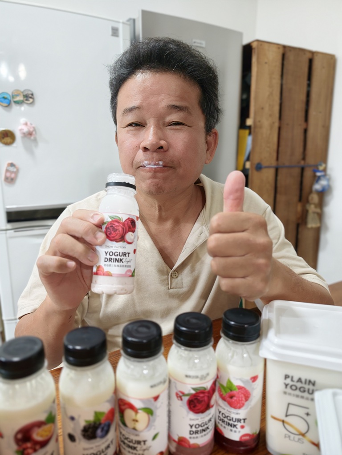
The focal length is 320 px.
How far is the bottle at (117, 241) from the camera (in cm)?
42.4
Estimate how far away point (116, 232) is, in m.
0.40
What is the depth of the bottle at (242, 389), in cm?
37.1
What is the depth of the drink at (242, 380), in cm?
37.1
